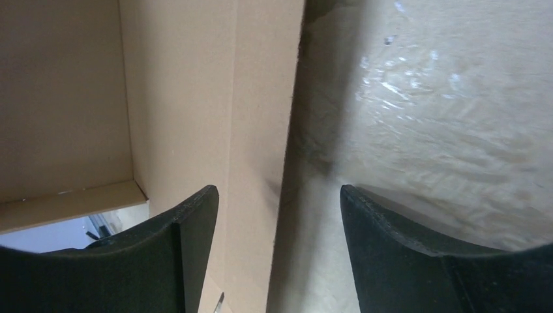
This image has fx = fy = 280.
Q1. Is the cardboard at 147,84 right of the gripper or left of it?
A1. left

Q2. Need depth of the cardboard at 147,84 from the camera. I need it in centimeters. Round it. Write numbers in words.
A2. twenty-nine centimetres

